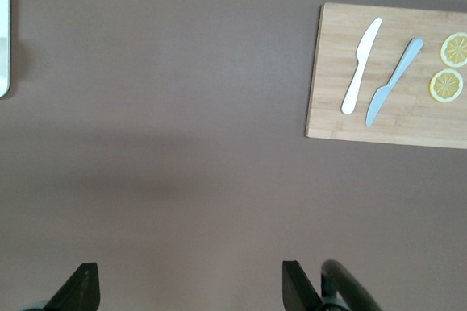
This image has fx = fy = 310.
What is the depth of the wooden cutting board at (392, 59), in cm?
55.8
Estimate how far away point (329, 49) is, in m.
0.561
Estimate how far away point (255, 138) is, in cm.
60.2
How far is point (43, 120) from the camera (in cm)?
59.7
